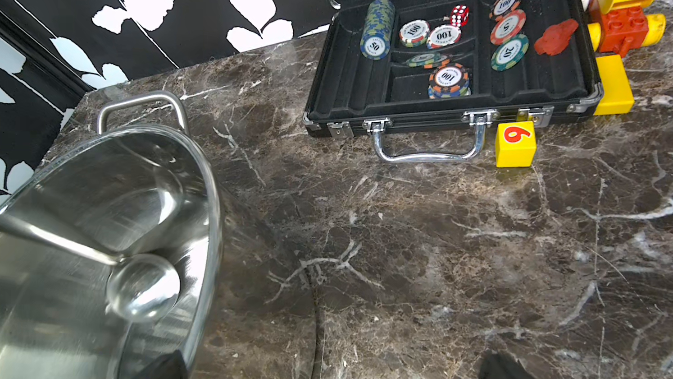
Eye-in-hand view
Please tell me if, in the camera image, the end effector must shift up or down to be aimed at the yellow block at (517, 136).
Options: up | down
up

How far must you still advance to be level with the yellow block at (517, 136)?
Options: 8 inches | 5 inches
8 inches

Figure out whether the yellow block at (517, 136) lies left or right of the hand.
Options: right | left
right

